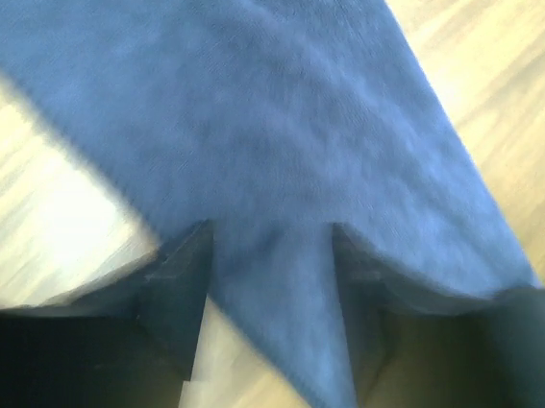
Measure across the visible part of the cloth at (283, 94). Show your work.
Actual span ≈ 14.1 cm
Opposite edges: (147, 223), (383, 1)
Apparent span = √((383 - 147)² + (223 - 1)²) = 324 px
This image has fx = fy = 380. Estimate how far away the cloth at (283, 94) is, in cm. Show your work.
Distance = focal length × actual span / apparent span = 380 × 14.1 / 324 = 16.5 cm
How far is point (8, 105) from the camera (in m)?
0.134
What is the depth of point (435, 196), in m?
0.189
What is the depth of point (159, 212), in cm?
15.6
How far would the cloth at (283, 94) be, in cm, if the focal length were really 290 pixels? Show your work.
Distance = focal length × actual span / apparent span = 290 × 14.1 / 324 = 12.6 cm
